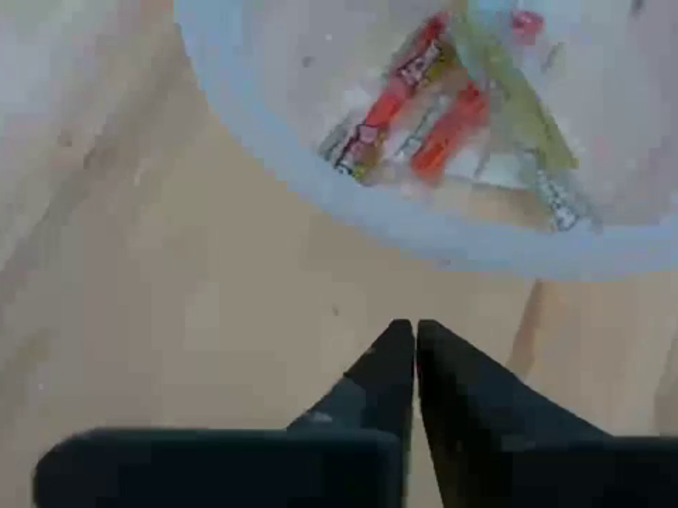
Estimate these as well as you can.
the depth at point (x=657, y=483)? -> Approximately 3.3 centimeters.
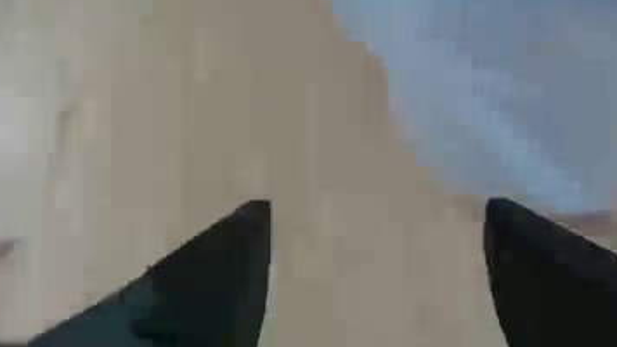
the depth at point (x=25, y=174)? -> Approximately 18.6 centimeters.
